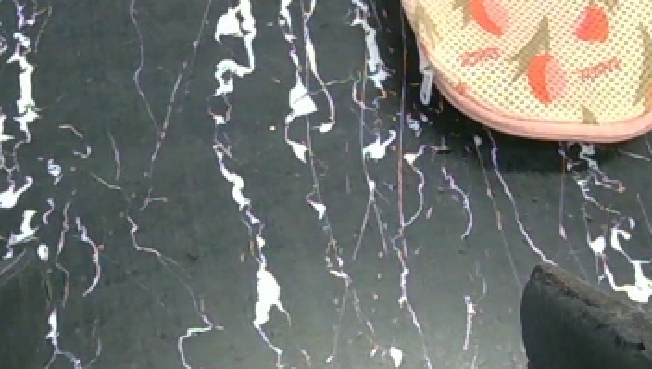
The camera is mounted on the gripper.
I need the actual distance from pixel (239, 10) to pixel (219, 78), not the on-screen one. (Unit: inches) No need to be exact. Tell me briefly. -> Just about 2in.
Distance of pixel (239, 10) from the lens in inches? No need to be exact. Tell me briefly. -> Its depth is about 18in.
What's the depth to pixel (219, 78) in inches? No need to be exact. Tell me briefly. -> Estimated at 17in.
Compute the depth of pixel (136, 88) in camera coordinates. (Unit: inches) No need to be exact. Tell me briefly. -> The camera is 17in from pixel (136, 88).
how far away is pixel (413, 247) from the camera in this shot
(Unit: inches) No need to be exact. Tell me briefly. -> Around 16in.
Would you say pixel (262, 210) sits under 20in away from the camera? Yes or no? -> yes
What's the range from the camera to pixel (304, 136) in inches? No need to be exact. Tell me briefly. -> Somewhere near 17in.
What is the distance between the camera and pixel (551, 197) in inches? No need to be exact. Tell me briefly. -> That's 17in.
